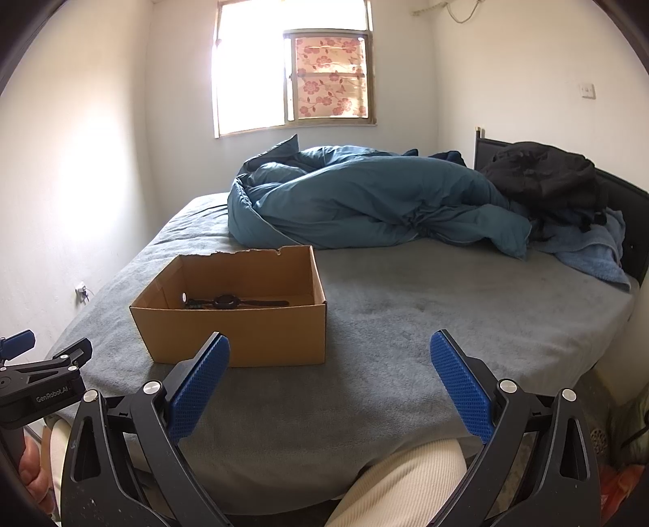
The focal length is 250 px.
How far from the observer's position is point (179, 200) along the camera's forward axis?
191.1cm

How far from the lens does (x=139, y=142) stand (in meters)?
1.44

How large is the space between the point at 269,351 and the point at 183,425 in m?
0.28

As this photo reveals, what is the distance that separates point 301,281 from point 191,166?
1.95 m

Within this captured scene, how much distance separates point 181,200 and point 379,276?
6.813 feet

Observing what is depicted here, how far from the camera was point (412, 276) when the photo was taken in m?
0.60

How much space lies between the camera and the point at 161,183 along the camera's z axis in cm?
178.8

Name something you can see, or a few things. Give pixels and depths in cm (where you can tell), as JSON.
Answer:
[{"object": "black bag", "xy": [544, 178]}, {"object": "crumpled teal duvet", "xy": [365, 202], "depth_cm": 73.5}]

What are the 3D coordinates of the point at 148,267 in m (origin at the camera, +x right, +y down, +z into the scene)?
(-0.579, 0.002, 0.634)

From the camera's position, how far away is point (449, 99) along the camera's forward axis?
1.65 m

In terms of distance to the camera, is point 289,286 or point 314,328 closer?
point 314,328

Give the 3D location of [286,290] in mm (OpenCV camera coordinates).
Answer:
(-96, 52, 523)

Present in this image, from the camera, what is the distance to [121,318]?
398 mm

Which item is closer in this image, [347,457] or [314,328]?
[347,457]

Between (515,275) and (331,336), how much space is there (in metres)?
0.56

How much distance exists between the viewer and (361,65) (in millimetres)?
1685

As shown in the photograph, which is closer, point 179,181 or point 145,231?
point 145,231

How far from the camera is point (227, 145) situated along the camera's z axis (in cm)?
180.0
